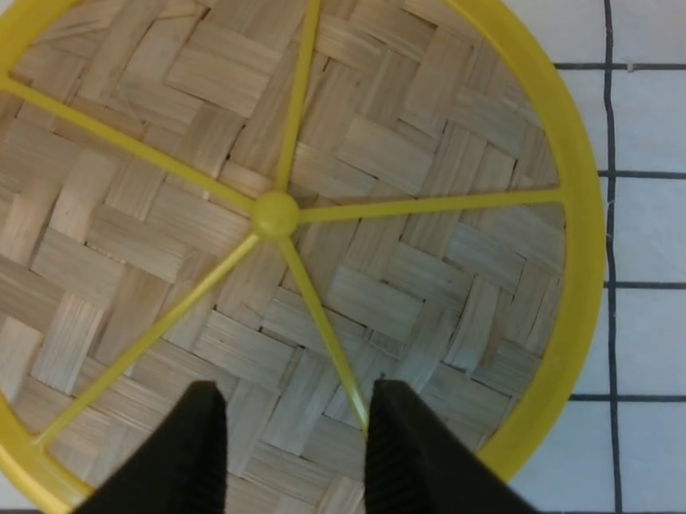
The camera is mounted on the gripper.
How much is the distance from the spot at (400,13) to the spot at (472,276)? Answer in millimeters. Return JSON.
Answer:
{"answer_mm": 88}
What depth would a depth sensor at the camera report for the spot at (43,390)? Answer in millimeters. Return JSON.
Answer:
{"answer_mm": 206}
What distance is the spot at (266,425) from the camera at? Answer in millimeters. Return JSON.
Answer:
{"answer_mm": 208}
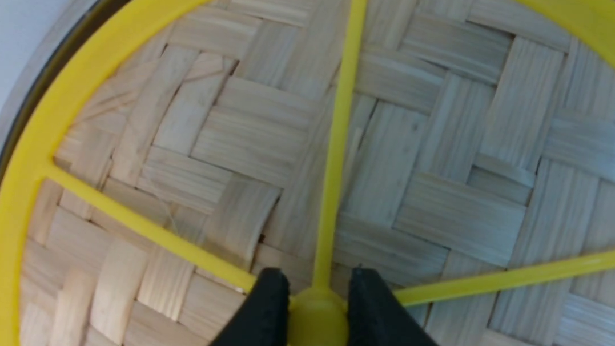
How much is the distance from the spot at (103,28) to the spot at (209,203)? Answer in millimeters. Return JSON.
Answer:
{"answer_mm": 59}
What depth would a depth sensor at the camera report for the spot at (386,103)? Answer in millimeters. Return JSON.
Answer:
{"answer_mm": 119}
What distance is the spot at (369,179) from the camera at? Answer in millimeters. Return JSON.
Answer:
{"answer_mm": 116}
